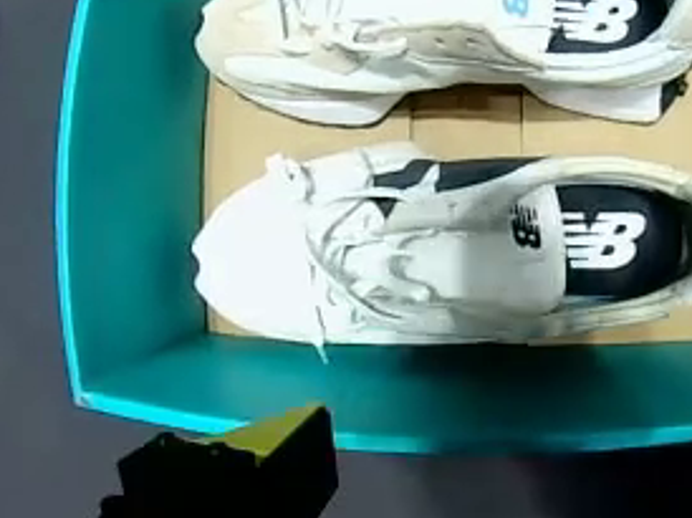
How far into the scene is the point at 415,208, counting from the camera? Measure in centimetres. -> The camera is 23.5 cm from the point at 415,208.
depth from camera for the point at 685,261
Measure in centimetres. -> Close to 22.7 cm.
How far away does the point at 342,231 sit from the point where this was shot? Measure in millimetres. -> That's 248 mm.
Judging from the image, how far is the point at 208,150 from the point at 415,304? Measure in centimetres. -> About 19.5 cm apart.
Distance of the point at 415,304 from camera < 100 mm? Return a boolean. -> False
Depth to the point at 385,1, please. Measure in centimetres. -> I'd say 22.9 cm.
